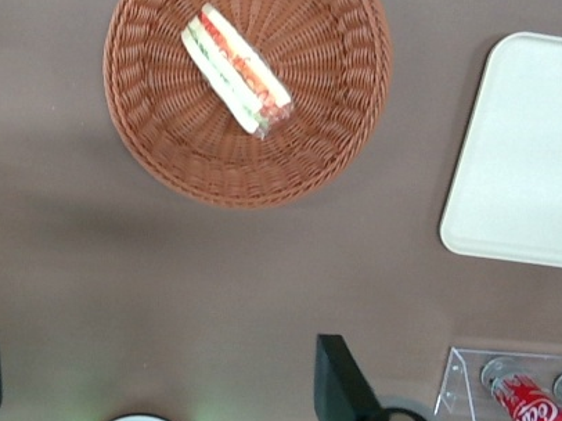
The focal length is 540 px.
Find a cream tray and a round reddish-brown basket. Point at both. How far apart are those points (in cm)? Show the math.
Cream tray: pixel (558, 164), depth ≈ 62.9 cm
Round reddish-brown basket: pixel (157, 108), depth ≈ 60.2 cm
Difference across the image ≈ 47.4 cm
Depth difference = 62.9 - 60.2 = 2.7 cm
Total distance = sqrt(difference across the image^2 + depth difference^2) = sqrt(47.4^2 + 2.7^2) = 47.5 cm
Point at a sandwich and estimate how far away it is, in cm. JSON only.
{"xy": [236, 69], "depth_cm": 51.2}
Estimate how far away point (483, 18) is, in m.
0.583
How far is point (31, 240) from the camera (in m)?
0.663
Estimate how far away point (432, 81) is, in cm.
60.3
